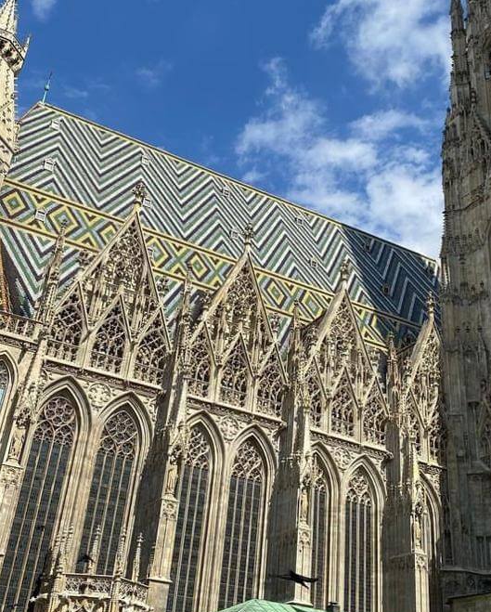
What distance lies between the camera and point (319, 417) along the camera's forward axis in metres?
29.5

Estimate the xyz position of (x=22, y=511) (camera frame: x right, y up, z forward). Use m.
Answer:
(-6.40, -5.89, 23.40)

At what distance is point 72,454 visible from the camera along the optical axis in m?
24.6

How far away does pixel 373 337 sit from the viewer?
35.8m

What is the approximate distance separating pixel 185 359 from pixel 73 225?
824cm

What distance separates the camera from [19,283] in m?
27.0

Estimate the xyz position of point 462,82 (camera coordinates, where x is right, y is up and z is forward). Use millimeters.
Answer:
(11613, 11957, 41360)

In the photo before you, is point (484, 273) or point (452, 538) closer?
point (452, 538)

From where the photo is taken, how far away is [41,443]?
958 inches

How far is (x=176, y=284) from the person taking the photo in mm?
31382

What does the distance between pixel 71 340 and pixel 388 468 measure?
1295 cm

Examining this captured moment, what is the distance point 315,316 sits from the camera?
34.7 metres

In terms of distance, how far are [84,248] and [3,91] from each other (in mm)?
7458

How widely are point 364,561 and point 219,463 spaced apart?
6.72 m

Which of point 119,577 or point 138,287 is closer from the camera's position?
point 119,577

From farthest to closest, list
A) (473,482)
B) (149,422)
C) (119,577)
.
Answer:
(473,482) → (149,422) → (119,577)

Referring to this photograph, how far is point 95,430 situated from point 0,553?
4.86m

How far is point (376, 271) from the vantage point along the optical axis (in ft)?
137

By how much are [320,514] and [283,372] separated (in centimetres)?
520

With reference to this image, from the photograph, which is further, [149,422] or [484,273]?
[484,273]

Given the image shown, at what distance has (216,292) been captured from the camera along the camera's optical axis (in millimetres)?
29517

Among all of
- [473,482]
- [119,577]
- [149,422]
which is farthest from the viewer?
[473,482]

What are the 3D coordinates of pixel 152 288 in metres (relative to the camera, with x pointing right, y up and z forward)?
(-3.24, 0.63, 27.81)
